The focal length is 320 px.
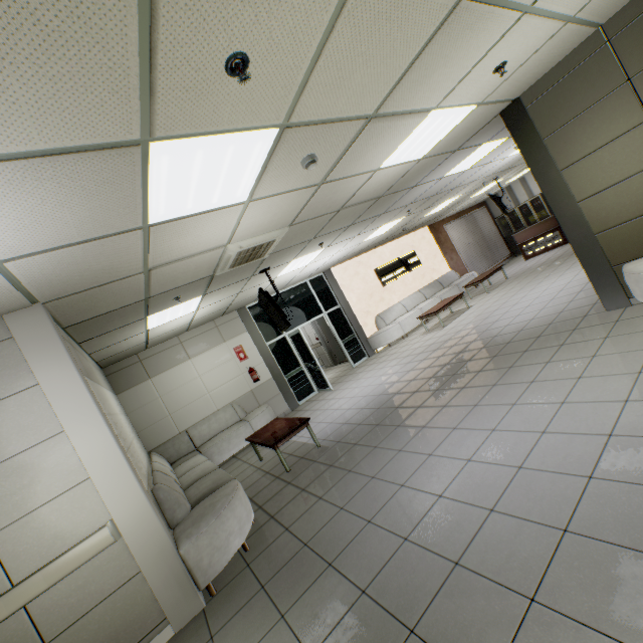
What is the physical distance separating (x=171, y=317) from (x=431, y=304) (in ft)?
28.7

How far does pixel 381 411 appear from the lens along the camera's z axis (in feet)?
18.2

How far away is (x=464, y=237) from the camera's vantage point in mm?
14922

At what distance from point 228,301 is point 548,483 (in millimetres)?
6641

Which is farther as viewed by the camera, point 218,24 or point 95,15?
point 218,24

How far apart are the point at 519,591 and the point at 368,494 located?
176cm

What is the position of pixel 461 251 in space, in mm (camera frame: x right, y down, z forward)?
(6352, -3164, 14570)

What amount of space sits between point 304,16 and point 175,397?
7965 mm

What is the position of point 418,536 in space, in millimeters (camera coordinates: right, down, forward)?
(770, 1703, 2553)

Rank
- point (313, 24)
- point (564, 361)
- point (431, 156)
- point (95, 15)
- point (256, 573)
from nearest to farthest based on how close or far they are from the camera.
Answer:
1. point (95, 15)
2. point (313, 24)
3. point (256, 573)
4. point (564, 361)
5. point (431, 156)

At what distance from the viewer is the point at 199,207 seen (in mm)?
2896

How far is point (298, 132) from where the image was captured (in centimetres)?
259

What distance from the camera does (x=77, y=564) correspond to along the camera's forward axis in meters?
2.73

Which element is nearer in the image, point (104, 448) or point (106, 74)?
point (106, 74)

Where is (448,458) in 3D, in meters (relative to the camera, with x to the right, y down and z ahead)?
(1.31, 1.41, 3.30)

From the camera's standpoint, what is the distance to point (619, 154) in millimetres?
3957

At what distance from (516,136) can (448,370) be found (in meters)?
3.76

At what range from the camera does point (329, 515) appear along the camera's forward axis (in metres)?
3.43

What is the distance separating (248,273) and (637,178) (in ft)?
18.7

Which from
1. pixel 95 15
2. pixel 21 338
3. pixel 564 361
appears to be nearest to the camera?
pixel 95 15

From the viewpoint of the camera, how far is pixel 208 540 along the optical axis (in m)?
3.25

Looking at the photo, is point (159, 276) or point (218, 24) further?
point (159, 276)

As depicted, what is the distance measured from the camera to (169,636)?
2.91 m
